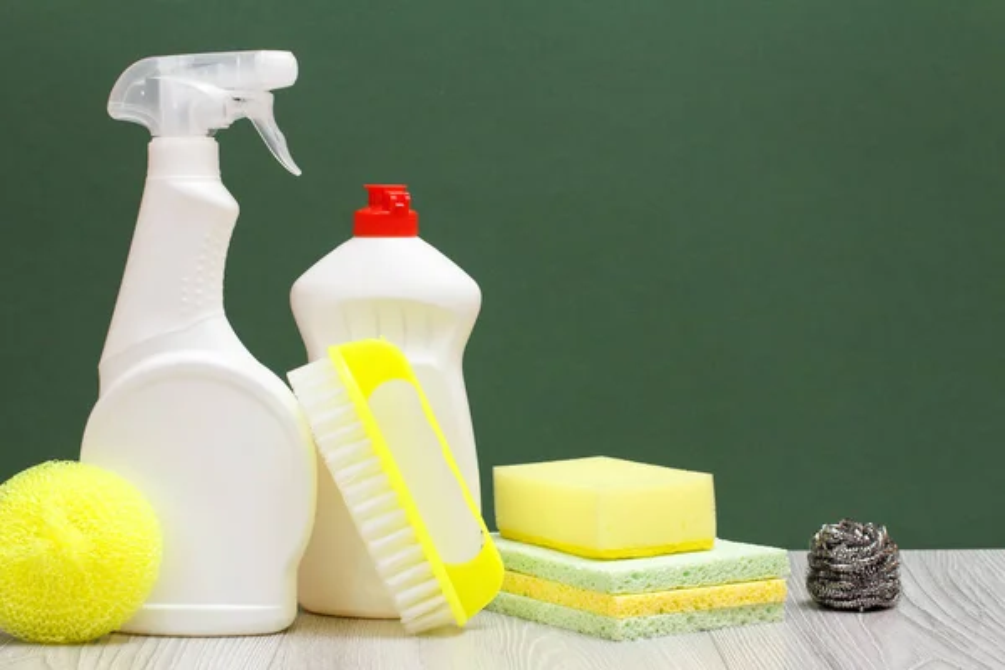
Q1. Depth to the surface at (263, 268), please. I need it in cm. Return JSON.
A1. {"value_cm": 134.9}

Q2. Estimate the camera's range to the scrub brush near (401, 484). I need it in cm. Return JSON.
A2. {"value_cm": 109.6}

Q3. What's the distance to the white plastic bottle near (201, 364) from the camera position in cm? Return JSON.
A3. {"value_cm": 111.8}

Q4. From the camera, how far is the yellow sponge near (647, 598) in cm? Return JSON.
A4. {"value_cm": 111.9}

Q5. Estimate how far from the lens the green sponge near (647, 570) is. I need it in cm. Return JSON.
A5. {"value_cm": 111.8}

